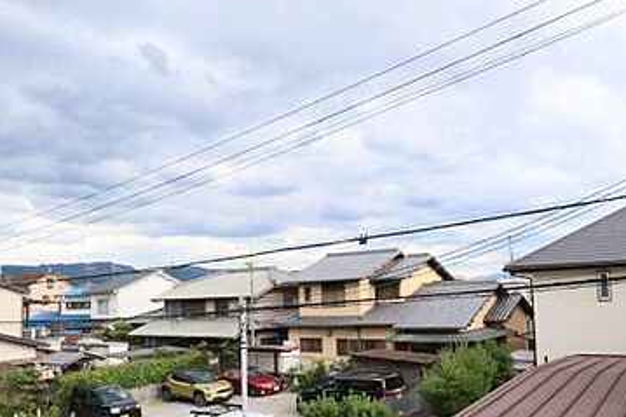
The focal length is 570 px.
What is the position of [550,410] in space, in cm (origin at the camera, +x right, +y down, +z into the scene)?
(302, 257, 683)

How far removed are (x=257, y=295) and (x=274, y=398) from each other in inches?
362

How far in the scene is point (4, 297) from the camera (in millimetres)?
29884

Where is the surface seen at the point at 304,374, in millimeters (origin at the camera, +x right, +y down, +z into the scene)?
(-333, 6784, 23092)

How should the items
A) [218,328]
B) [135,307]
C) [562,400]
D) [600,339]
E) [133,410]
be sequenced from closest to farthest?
1. [562,400]
2. [600,339]
3. [133,410]
4. [218,328]
5. [135,307]

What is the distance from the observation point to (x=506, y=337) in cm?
2585

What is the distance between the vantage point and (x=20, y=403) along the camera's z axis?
70.4 feet

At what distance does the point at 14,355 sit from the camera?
82.7 ft

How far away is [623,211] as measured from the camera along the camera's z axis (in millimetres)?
17366

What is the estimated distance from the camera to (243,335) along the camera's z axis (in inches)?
460

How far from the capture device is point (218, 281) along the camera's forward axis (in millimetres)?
38284

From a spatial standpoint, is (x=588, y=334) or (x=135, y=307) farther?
(x=135, y=307)

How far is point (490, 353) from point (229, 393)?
442 inches

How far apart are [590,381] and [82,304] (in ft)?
196

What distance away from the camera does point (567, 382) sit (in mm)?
8598

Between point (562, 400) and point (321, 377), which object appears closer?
point (562, 400)

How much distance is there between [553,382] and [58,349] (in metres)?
30.8

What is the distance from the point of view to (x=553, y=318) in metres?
15.1

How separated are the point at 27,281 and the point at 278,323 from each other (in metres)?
32.0

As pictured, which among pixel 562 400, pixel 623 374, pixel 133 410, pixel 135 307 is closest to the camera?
pixel 562 400

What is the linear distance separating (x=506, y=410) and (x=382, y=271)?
75.2 ft

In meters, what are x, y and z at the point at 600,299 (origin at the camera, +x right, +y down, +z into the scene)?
(7.79, 2.44, 14.63)

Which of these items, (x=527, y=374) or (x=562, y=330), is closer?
(x=527, y=374)
